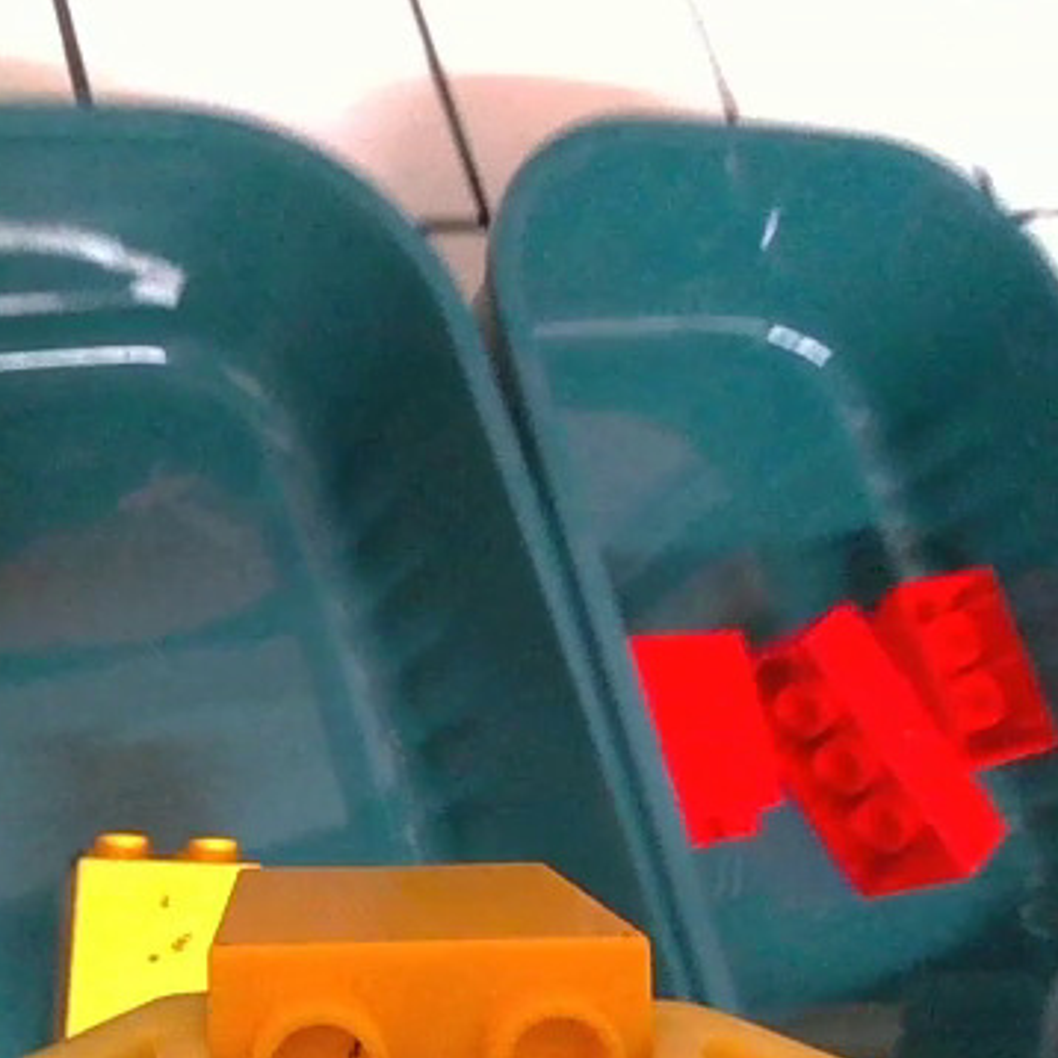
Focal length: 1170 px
**Question:** A laser rangefinder at the camera fires one pulse that strikes both the red lego near (885, 784) and the yellow-orange brick near (432, 1032). Does the reflection off the red lego near (885, 784) come back later?
**Answer:** yes

**Question:** Asked which side of the red lego near (885, 784) the yellow-orange brick near (432, 1032) is on, which answer would be the truth, left or right?
**Answer:** left

**Question:** Listing the red lego near (885, 784) and the yellow-orange brick near (432, 1032) by position from left to right, someone accidentally reversed the order. Which ended up last, the yellow-orange brick near (432, 1032) or the red lego near (885, 784)?
**Answer:** the yellow-orange brick

**Question:** Suppose the lens is sharp at the distance of the yellow-orange brick near (432, 1032). Is the red lego near (885, 784) blurry from being in front of the focus or behind the focus?
**Answer:** behind the focus

